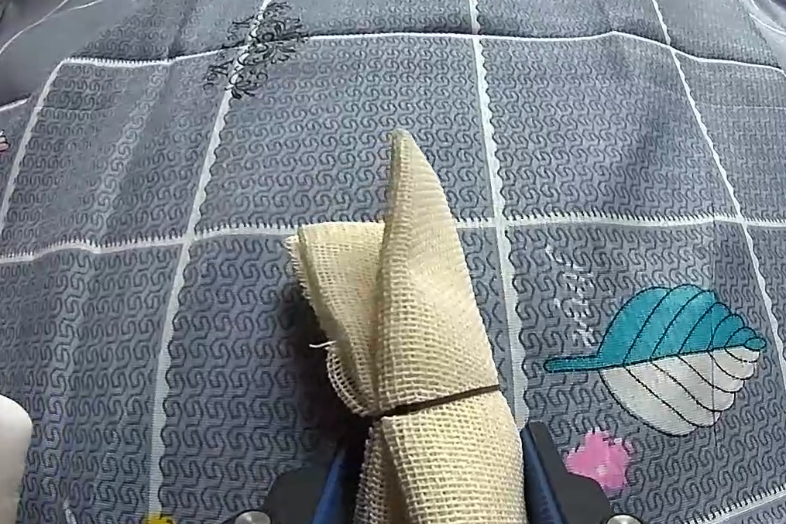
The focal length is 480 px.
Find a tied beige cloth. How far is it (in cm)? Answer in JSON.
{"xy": [438, 505], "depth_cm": 8.7}
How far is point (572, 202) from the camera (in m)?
0.161
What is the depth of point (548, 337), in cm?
14.1
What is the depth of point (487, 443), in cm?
9.8
